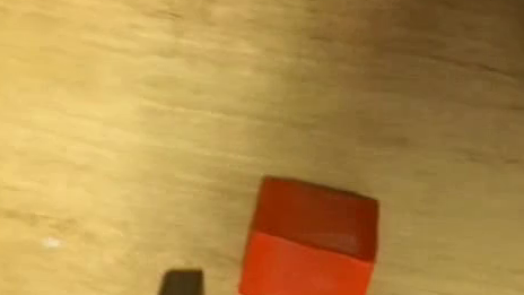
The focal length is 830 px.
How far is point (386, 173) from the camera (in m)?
0.281
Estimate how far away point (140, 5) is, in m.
0.262
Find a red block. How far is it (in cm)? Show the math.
Location: (311, 251)
Endpoints: (249, 233), (373, 264)
Span in pixels = sqrt((373 - 249)**2 + (264 - 233)**2) = 128 px
Real span ~ 4.0 cm
Distance = focal length * real span / span in pixels = 830 * 4.0 / 128 = 25.9 cm
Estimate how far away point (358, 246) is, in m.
0.263
